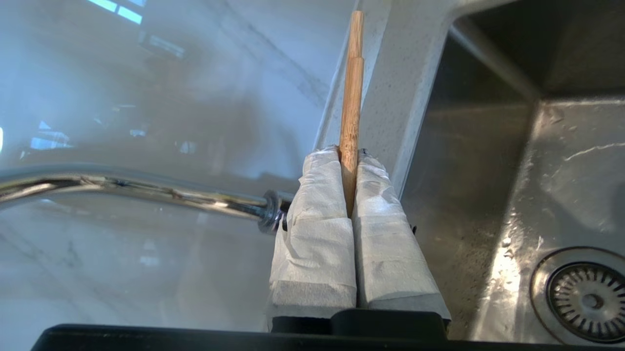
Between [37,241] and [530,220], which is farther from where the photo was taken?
[530,220]

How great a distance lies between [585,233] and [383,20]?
364 millimetres

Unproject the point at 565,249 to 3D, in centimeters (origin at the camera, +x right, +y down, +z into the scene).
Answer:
(31.3, 9.3, 38.7)

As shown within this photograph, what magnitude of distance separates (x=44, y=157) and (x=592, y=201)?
1.886 feet

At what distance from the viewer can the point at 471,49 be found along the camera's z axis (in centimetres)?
36.4

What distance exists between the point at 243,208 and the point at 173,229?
80mm

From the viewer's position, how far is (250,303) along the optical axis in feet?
1.246

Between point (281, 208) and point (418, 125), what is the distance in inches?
7.02

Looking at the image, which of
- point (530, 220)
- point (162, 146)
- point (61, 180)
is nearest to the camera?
point (61, 180)

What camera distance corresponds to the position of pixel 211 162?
0.337 metres

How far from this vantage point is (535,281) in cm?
40.5

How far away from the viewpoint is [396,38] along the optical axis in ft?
1.296

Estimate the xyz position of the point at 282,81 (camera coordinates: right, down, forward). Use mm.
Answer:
(-37, -110, 368)

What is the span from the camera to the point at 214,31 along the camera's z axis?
0.320 meters

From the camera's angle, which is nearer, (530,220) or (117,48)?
(117,48)

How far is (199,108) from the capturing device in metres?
0.324

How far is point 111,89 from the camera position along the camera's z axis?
0.281 meters

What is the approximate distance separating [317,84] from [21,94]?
28.3cm

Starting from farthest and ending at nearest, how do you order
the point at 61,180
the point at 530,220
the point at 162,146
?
the point at 530,220
the point at 162,146
the point at 61,180

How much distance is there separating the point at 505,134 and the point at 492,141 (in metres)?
0.026

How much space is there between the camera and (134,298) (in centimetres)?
31.3

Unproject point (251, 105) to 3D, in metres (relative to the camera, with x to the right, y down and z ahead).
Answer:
(-0.070, -0.078, 0.352)

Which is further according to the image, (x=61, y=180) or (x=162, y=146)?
(x=162, y=146)
